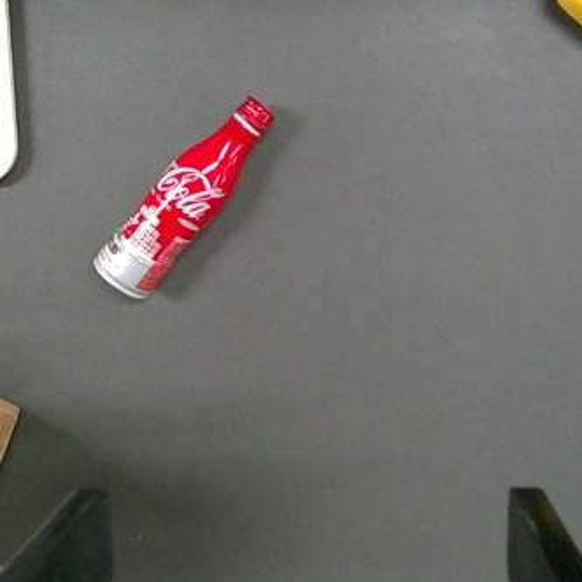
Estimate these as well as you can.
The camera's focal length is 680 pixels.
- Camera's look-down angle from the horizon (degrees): 80
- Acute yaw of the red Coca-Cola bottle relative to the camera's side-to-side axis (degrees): 50
